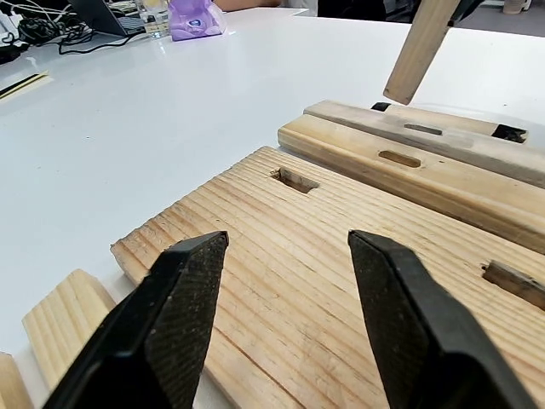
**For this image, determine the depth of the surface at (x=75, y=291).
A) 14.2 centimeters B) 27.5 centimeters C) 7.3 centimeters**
A

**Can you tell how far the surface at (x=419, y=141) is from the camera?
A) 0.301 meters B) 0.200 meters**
B

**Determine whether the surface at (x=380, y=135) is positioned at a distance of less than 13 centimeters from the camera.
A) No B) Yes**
A

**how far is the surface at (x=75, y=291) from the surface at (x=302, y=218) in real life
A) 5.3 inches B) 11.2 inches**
A

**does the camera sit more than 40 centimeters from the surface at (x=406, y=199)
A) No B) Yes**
A

